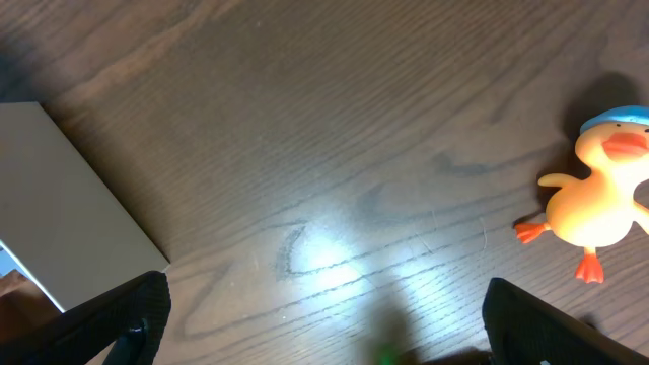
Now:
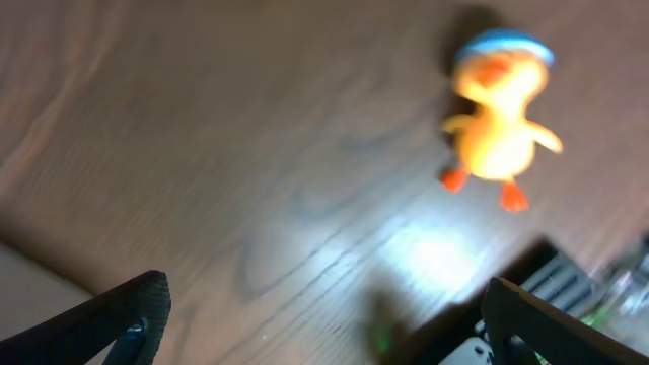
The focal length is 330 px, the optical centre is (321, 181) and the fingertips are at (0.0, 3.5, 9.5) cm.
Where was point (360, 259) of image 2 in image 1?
[406, 275]
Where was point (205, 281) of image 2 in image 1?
[251, 244]
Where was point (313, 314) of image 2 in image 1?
[339, 312]
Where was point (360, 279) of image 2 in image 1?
[397, 295]
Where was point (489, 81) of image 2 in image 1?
[618, 153]
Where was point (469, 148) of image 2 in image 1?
[559, 208]
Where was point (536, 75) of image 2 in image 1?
out of view
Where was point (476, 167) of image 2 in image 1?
[560, 228]
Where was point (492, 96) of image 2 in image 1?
[612, 168]
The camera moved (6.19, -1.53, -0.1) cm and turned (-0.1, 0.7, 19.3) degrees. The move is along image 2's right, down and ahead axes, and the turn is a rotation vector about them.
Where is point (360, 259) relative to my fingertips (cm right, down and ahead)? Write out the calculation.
In image 1: (406, 275)
Lens distortion: small
Without the rotation = (406, 275) rotated by (0.1, -0.7, -19.3) degrees = (428, 241)
Disparity in x = 428 - 360 = 68 px
Pixels from centre = 428 - 321 = 107 px
Depth = (focal length · move right - pixels from centre · move ahead) / disparity = (330 · 6.19 - 107 · (-0.1)) / 68 = (2042.7 - (-10.7)) / 68 = 2053.4 / 68 = 30.2 cm
Right of the camera = (x - centre x) · depth / focal length = (360 - 321) · 30.2 / 330 = 3.6 cm
Down from the camera = (y - centre y) · depth / focal length = (259 - 181) · 30.2 / 330 = 7.1 cm
Offset = (right, down, depth) - fingertips = (3.6, 7.1, 30.2) - (0.0, 3.5, 9.5) = (3.6, 3.6, 20.7) cm
Between the fingers? no
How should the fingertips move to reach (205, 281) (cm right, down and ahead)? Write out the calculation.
In image 1: (251, 244)
Lens distortion: small
Without the rotation = (251, 244) rotated by (0.1, -0.7, -19.3) degrees = (272, 264)
Disparity in x = 272 - 205 = 67 px
Pixels from centre = 272 - 321 = -49 px
Depth = (focal length · move right - pixels from centre · move ahead) / disparity = (330 · 6.19 - (-49) · (-0.1)) / 67 = (2042.7 - 4.9) / 67 = 2037.8 / 67 = 30.4 cm
Right of the camera = (x - centre x) · depth / focal length = (205 - 321) · 30.4 / 330 = -10.7 cm
Down from the camera = (y - centre y) · depth / focal length = (281 - 181) · 30.4 / 330 = 9.2 cm
Offset = (right, down, depth) - fingertips = (-10.7, 9.2, 30.4) - (0.0, 3.5, 9.5) = (-10.7, 5.7, 20.9) cm
Between the fingers? no
